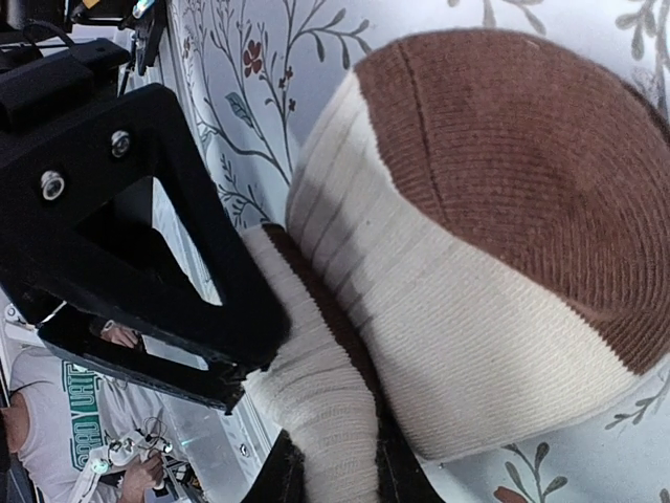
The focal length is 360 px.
[request] How far does point (321,434) sit from point (355,276), in centimetres? Leave out the unit.
[reply] 3.9
[request] How far does point (330,287) sit from point (358,298), in centimetres? Leave out the unit.
[reply] 1.0
[request] How far does point (398,304) sit from point (260,103), in centimetres? Leave out the unit.
[reply] 9.0
[request] Give me the range from the camera to point (260,103). Give it in centimetres. Leave out the unit.
[reply] 12.3
[request] What's the distance from my viewpoint to point (398,304), in centimetres? Leave out the unit.
[reply] 8.0
